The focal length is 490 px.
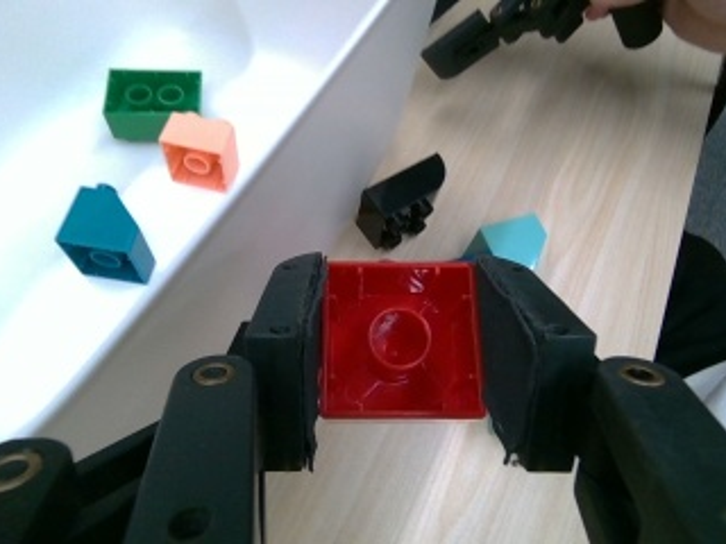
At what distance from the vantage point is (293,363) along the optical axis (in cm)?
7.5

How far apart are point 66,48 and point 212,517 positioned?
28.7cm

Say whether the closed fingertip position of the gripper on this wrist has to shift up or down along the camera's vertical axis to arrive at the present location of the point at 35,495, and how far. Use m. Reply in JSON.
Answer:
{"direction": "down", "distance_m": 0.016}

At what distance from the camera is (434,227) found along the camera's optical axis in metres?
0.272

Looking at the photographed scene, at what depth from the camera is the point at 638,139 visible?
0.319 meters

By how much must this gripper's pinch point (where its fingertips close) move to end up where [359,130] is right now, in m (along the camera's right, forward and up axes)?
(-0.010, 0.062, 0.058)

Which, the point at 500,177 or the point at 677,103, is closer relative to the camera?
the point at 500,177

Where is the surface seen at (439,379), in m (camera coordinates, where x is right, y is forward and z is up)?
(0.015, 0.099, -0.022)

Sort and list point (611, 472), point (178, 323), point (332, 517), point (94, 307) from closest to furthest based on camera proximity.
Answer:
point (611, 472), point (178, 323), point (332, 517), point (94, 307)

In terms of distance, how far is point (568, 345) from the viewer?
73 millimetres

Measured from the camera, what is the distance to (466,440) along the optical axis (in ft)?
0.737

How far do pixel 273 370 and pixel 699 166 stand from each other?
4.569ft

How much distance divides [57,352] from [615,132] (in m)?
0.341

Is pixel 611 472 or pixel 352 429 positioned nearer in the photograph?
pixel 611 472

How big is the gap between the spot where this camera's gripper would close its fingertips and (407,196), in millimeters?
136

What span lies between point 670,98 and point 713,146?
1101 millimetres

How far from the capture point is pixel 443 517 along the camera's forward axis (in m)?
0.209

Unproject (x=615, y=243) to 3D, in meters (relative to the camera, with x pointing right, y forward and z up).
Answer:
(0.144, 0.281, 0.016)

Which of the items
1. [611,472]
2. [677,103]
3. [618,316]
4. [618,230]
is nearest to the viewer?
[611,472]

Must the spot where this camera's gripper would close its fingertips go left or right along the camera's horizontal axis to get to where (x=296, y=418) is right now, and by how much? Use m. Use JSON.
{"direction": "left", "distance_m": 0.019}

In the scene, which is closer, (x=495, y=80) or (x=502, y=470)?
(x=502, y=470)

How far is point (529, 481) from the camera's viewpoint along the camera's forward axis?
21.9cm

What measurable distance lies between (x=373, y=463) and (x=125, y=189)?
18.5cm

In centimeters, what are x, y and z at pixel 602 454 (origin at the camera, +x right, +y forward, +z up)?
(3.4, 7.1, -2.6)

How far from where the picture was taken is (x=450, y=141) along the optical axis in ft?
0.987

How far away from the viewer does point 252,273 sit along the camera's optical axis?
138 mm

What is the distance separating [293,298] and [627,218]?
0.874ft
